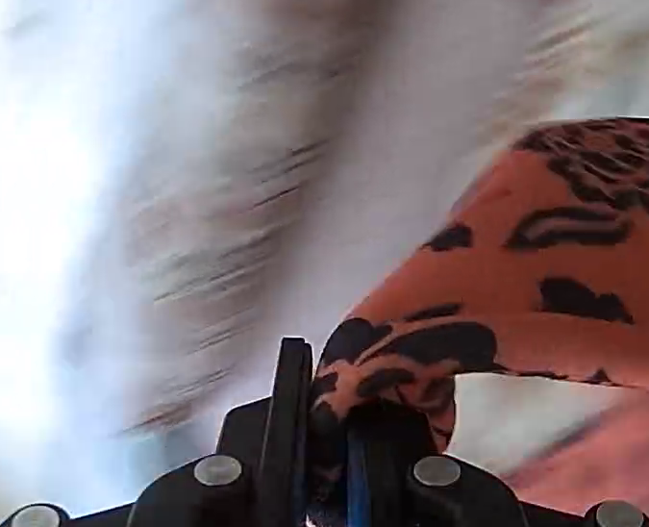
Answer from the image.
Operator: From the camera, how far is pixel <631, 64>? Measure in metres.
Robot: Its depth is about 0.339 metres.
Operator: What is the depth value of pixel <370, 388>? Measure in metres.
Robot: About 0.096 metres from the camera.
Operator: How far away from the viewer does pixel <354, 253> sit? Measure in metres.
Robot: I'd estimate 0.540 metres.
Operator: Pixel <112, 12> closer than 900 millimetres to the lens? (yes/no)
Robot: Yes
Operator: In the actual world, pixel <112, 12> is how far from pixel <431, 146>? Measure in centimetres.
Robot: They're about 47.4 centimetres apart.
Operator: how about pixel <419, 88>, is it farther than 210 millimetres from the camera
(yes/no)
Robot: Yes
